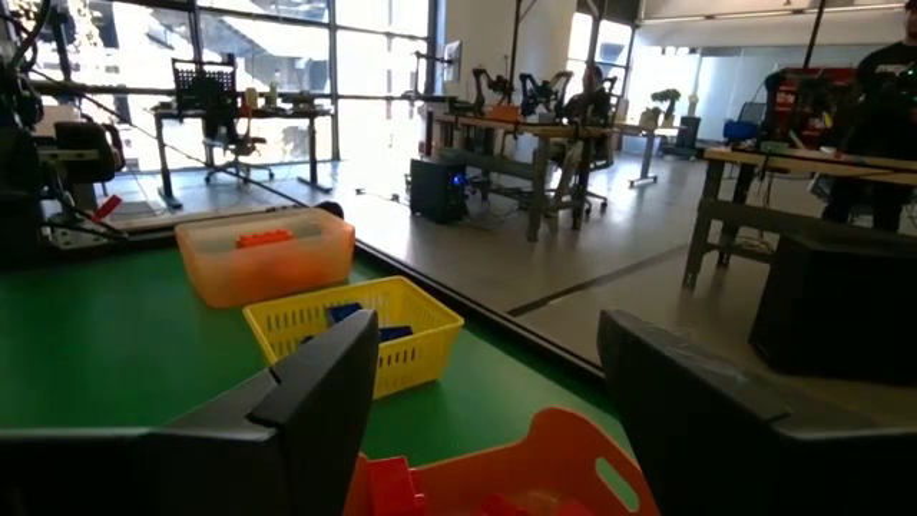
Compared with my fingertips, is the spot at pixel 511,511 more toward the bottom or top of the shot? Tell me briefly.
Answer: The spot at pixel 511,511 is closer to the bottom edge than the fingertips.
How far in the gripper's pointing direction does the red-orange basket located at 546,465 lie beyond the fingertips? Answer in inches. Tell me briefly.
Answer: The red-orange basket located at 546,465: 4.9 inches.
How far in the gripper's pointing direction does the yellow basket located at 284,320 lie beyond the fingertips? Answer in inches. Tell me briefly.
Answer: The yellow basket located at 284,320: 10.5 inches.
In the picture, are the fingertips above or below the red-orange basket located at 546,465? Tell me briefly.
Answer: The fingertips appear above the red-orange basket located at 546,465 in the picture.
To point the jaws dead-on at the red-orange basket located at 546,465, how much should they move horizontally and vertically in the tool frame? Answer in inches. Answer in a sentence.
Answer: It needs 1.7 inches right and 6.3 inches down.
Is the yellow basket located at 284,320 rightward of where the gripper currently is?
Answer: no
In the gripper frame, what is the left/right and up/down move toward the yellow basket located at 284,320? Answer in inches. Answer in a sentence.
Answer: Go 6.3 inches left and 5.4 inches down.
